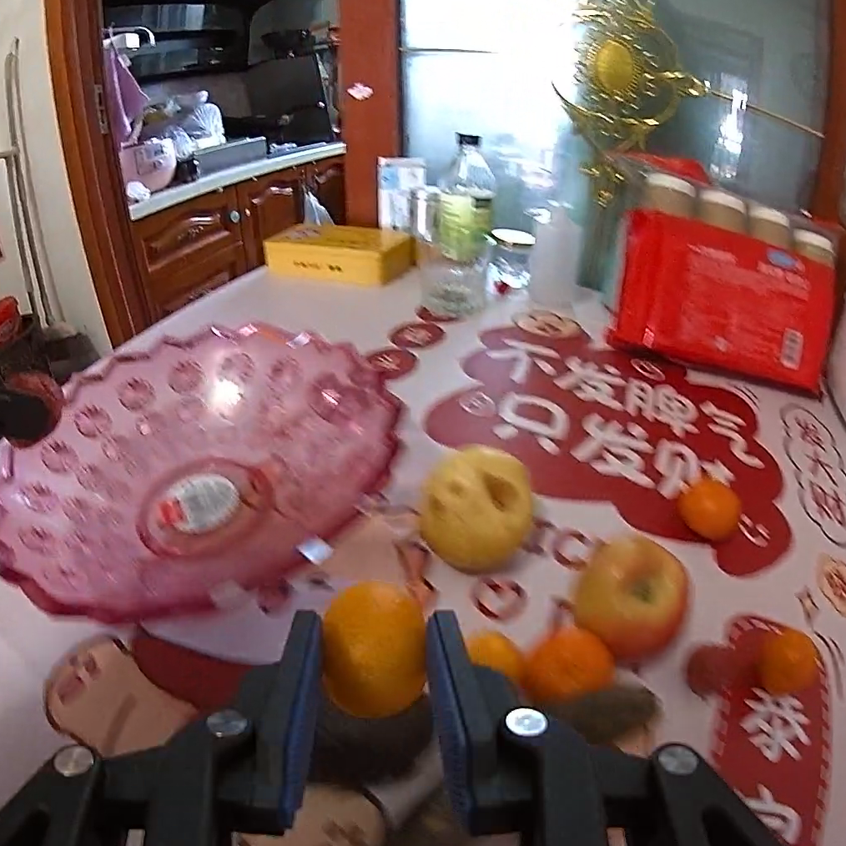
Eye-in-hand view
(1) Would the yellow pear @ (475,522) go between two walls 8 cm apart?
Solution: yes
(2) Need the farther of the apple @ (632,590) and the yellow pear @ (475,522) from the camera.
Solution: the yellow pear
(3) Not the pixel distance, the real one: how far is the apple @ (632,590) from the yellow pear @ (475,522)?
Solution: roughly 9.0 cm
